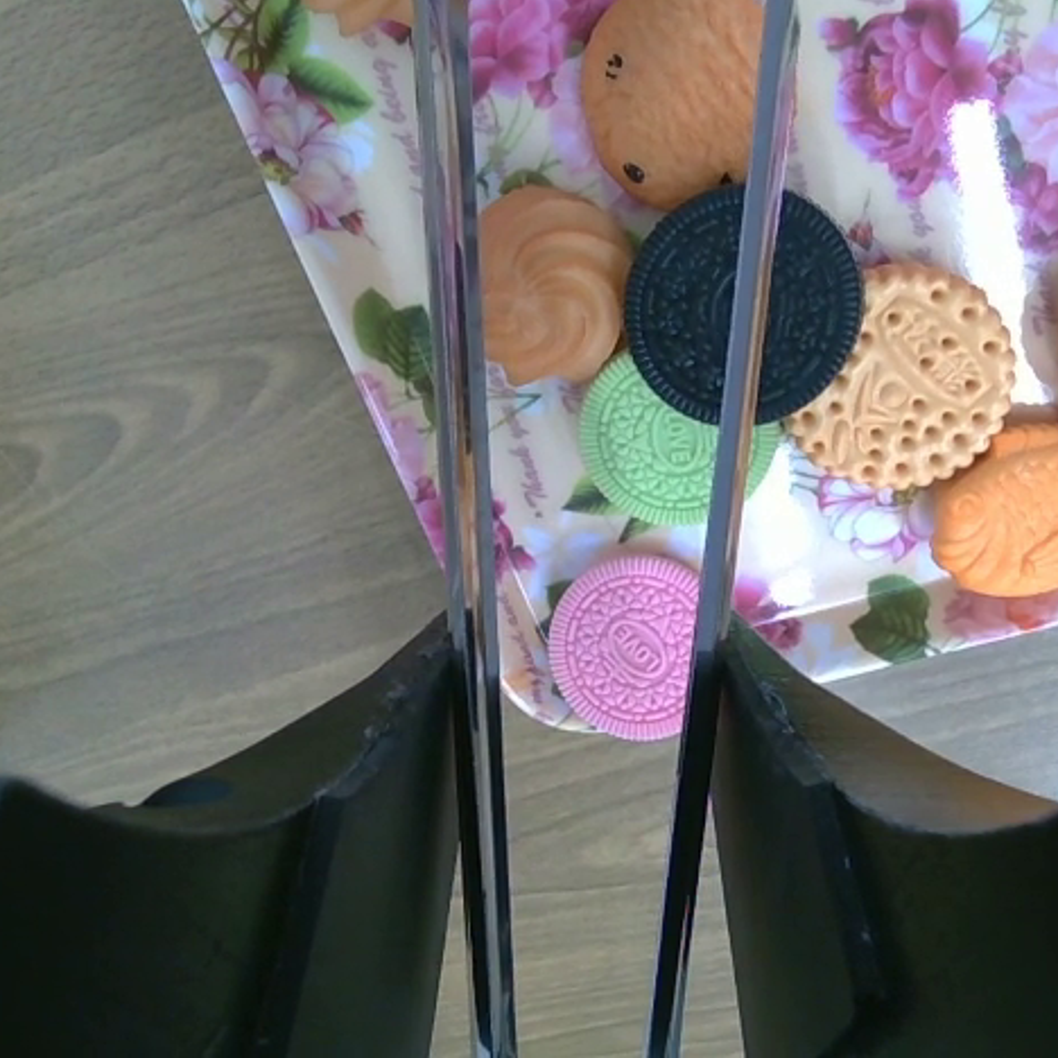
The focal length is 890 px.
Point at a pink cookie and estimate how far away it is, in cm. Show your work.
Location: (622, 627)
Endpoints: (611, 733), (629, 558)
Size in the image = sqrt((629 - 611)^2 + (733 - 558)^2) = 176 px
Actual size: about 4.3 cm
Distance from the camera = focal length * actual size / size in the image = 890 * 4.3 / 176 = 21.7 cm
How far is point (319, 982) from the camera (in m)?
0.067
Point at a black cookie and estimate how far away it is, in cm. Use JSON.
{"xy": [683, 276], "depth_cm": 17.0}
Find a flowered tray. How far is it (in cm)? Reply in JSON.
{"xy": [993, 118], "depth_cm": 17.1}
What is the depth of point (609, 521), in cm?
21.4
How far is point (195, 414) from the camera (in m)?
0.219
